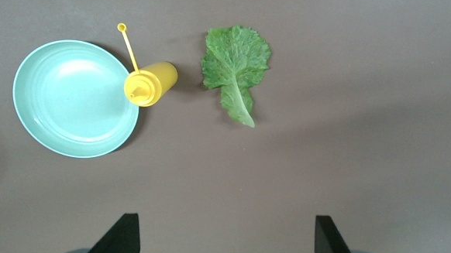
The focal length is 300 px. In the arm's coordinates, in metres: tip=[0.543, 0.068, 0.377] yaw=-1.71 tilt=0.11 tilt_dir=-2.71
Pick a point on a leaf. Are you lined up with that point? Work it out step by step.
Leaf: at (235, 59)
Where the gripper would land: (228, 106)
Offset right in the picture ≈ 0.014 m
Offset up in the picture ≈ 0.077 m
Picture right, in the arm's axes = (cos(yaw), sin(yaw)) = (cos(-1.71), sin(-1.71)) = (-0.139, -0.990)
Picture up, in the arm's axes = (-sin(yaw), cos(yaw)) = (0.990, -0.139)
Move = offset right * picture right + offset up * picture up = 0.014 * (-0.139, -0.990) + 0.077 * (0.990, -0.139) = (0.074, -0.025) m
Target = tip + move = (0.543, 0.068) + (0.074, -0.025) = (0.617, 0.043) m
Length of the move = sqrt(0.074^2 + (-0.025)^2) = 0.078 m
Lined up (within 0.02 m)? 0.078 >= 0.02, so no
